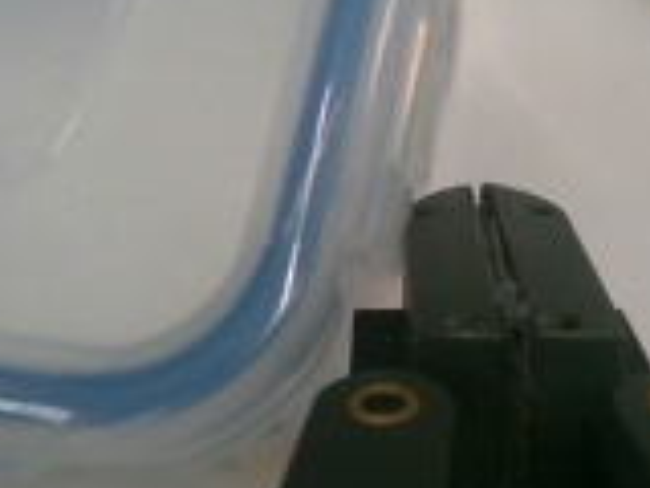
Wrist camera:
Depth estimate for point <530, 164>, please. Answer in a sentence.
The camera's distance to point <530, 164> comes out to 15.3 centimeters.
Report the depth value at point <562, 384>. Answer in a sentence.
The depth at point <562, 384> is 7.6 centimeters.
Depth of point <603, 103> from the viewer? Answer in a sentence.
From where the picture was taken, point <603, 103> is about 15.6 centimeters away.
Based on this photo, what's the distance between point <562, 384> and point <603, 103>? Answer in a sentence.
distance from point <562, 384> to point <603, 103> is roughly 9.3 centimeters
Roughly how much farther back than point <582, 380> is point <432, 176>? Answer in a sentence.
Compared with point <582, 380>, point <432, 176> is farther from the lens by 8.0 centimeters.
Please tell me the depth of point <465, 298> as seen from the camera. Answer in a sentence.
Seen from the camera, point <465, 298> lies at a depth of 8.4 centimeters.
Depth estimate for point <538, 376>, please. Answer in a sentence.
Seen from the camera, point <538, 376> lies at a depth of 7.6 centimeters.
